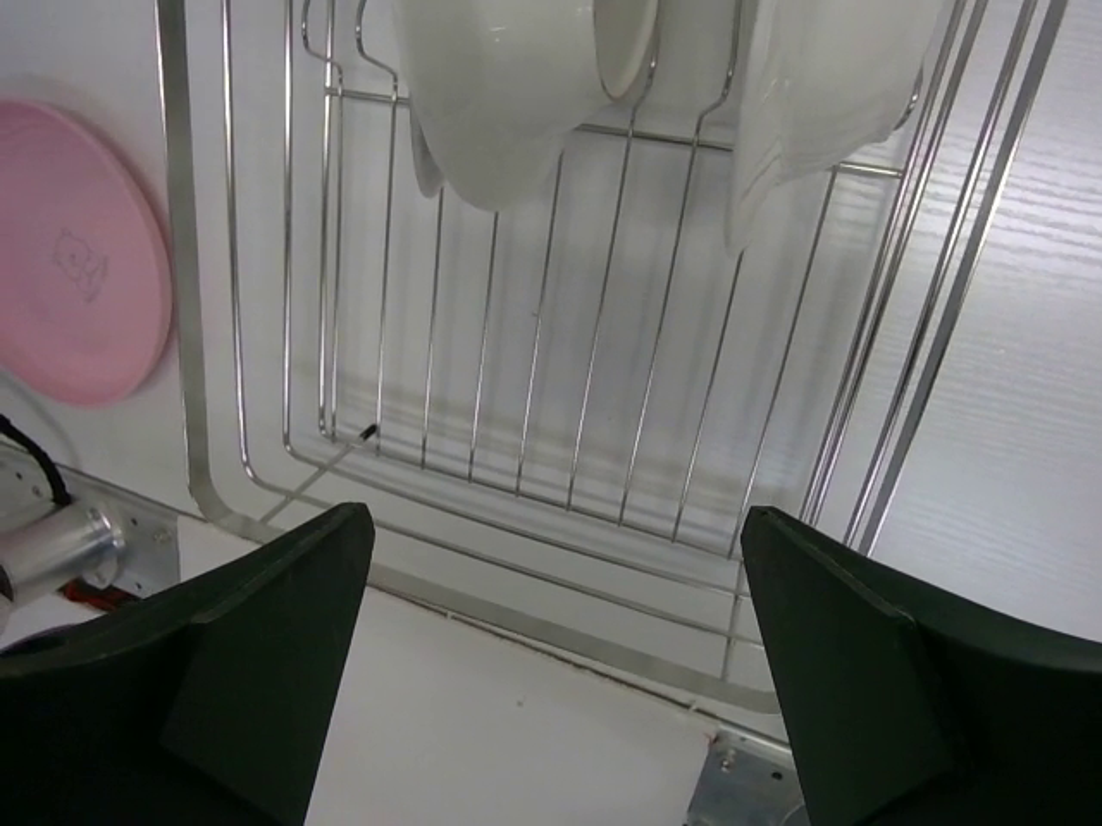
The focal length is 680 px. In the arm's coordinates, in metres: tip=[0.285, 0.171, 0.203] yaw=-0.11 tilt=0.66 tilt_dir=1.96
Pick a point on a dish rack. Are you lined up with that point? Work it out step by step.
Dish rack: at (560, 394)
Spot straight below the gripper: (699, 352)
Error right in the image ~ -0.074 m
Error up in the image ~ -0.028 m
Image right, in the arm's axes = (cos(yaw), sin(yaw)) = (cos(-0.11), sin(-0.11)) = (0.994, -0.110)
Image up, in the arm's axes = (-sin(yaw), cos(yaw)) = (0.110, 0.994)
Move = error right * image right + error up * image up = -0.074 * (0.994, -0.110) + (-0.028) * (0.110, 0.994) = (-0.077, -0.020) m
Target = tip + move = (0.285, 0.171) + (-0.077, -0.020) = (0.208, 0.151) m
Distance to move = sqrt((-0.077)**2 + (-0.020)**2) = 0.080 m
Lined up (within 0.02 m)? 0.080 >= 0.02, so no
